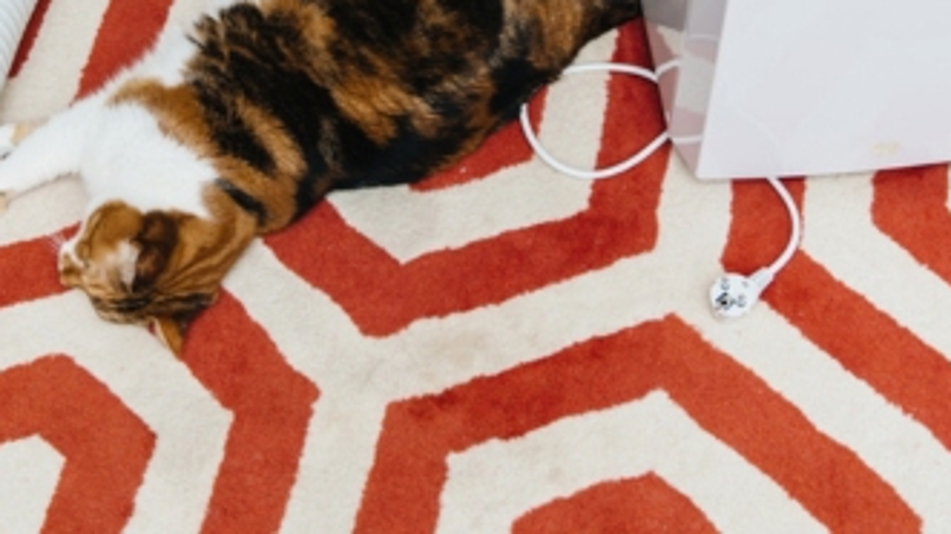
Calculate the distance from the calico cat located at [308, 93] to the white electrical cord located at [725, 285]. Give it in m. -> 0.37 meters
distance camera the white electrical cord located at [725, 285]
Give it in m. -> 1.97 meters
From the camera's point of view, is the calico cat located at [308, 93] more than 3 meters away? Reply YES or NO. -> NO
